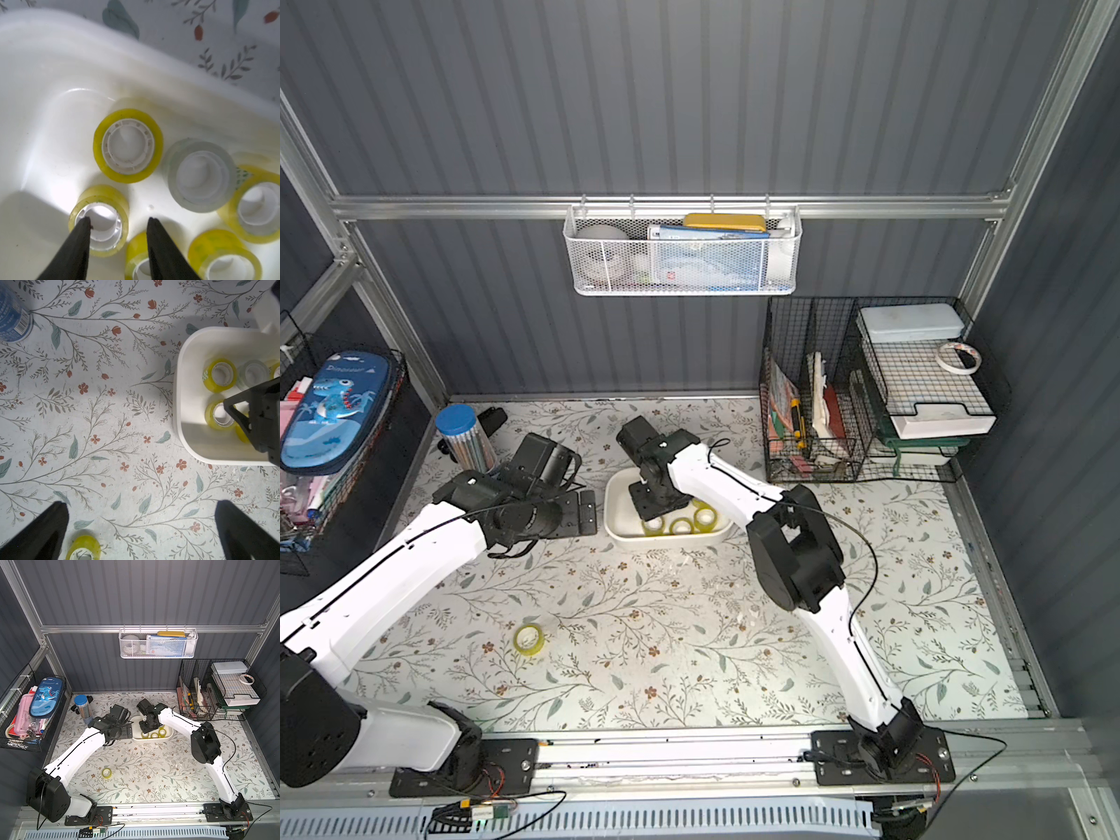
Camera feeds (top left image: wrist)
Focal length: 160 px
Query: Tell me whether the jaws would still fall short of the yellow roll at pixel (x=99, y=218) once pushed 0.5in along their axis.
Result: Yep
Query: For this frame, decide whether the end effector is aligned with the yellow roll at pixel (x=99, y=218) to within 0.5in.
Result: Nope
